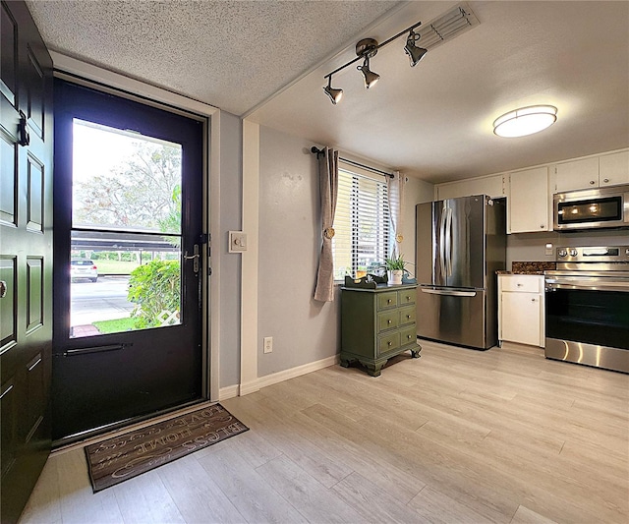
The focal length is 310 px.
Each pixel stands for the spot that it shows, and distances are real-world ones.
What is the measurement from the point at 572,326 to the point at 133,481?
3.95 meters

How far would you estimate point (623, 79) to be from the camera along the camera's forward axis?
1911mm

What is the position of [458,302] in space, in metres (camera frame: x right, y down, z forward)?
(1.77, 0.50, 3.80)

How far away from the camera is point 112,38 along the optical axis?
1578 mm

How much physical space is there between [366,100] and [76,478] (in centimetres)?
275

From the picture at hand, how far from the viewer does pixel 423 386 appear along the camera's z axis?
8.52 feet

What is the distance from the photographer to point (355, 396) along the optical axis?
2.41 m

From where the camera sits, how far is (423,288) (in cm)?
411

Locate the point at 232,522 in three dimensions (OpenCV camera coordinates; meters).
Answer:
(-0.33, 1.06, 1.26)

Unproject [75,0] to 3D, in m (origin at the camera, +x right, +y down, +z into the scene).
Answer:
(-1.04, -1.14, 1.34)

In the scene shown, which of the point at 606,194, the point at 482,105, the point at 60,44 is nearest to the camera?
the point at 60,44

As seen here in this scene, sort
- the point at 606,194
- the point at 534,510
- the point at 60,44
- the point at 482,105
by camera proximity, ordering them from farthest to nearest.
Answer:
the point at 606,194, the point at 482,105, the point at 60,44, the point at 534,510

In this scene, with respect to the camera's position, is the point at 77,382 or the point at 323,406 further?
the point at 323,406

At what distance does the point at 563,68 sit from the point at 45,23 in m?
2.76

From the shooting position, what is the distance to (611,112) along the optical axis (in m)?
2.34

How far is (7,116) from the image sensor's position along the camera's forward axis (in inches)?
44.4

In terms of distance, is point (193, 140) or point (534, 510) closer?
point (534, 510)

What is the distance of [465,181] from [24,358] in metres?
4.71

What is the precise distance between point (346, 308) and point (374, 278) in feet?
1.40

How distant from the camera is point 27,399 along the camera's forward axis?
4.37ft

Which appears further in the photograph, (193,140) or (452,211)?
(452,211)

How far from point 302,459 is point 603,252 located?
140 inches

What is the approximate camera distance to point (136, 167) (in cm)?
209
